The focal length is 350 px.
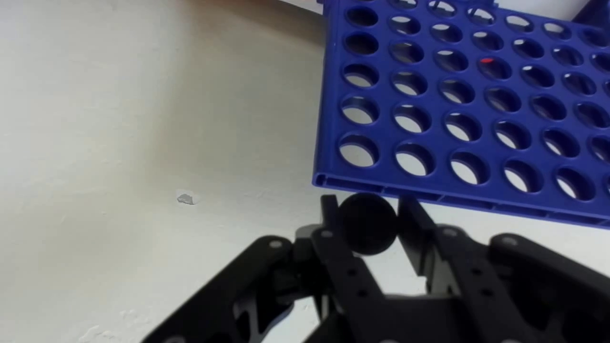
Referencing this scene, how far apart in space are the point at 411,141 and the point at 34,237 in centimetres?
26.3

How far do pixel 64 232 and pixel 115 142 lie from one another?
0.081 metres

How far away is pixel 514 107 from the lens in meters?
0.243

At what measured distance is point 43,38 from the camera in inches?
12.42

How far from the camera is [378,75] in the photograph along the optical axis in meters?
0.235

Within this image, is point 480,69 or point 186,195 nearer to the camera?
point 480,69

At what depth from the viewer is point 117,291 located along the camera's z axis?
0.800 feet

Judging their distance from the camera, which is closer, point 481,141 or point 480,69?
point 481,141

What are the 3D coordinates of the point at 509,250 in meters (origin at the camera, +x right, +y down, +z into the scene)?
(0.066, 0.025, 0.114)

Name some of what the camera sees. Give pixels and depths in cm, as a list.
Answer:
- blue gameboard (482,111): 23.1 cm
- black chip (367,230): 16.9 cm

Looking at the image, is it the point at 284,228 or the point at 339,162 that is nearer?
the point at 339,162

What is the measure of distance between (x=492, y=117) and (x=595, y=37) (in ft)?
0.554

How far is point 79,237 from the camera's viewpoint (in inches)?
9.93

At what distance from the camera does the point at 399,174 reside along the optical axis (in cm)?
20.0

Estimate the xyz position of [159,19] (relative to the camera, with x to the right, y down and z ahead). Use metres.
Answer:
(-0.155, -0.162, 0.368)

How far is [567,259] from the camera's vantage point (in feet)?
0.358

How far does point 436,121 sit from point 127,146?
244 millimetres

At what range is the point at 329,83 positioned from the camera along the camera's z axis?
0.735 ft
